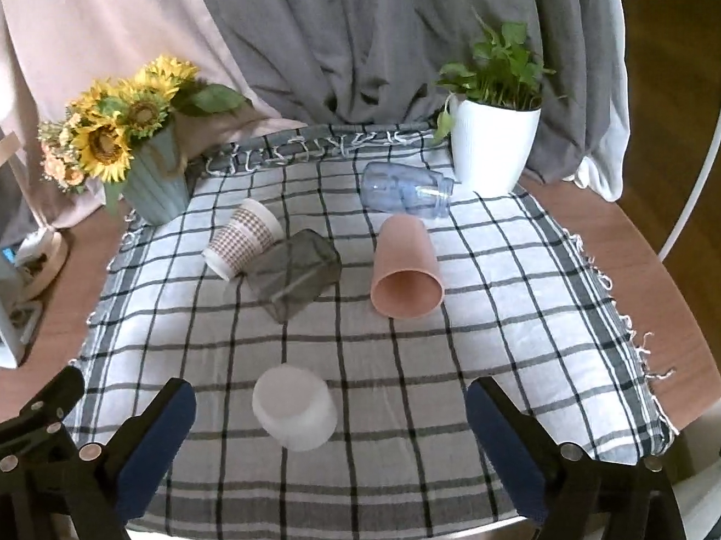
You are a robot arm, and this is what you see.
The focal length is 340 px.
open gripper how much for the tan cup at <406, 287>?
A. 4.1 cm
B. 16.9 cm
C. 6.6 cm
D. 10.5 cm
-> C.
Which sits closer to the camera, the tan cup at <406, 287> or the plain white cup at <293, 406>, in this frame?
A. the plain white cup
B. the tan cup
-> A.
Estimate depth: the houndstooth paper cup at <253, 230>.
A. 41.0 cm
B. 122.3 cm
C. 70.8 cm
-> A.
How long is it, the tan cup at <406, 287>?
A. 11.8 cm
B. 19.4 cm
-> A.
